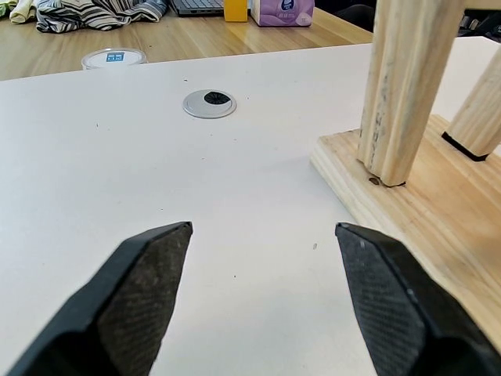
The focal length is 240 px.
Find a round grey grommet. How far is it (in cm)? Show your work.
Pixel: (202, 103)
Edges: (183, 104), (236, 104)
Apparent span = 236 − 183 = 53 px
Real span ≈ 5.9 cm
Distance from the camera = focal length × real span ÷ apparent span = 240 × 5.9 ÷ 53 = 26.7 cm
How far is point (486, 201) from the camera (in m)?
0.17
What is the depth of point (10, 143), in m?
0.21
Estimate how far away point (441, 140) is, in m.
0.21
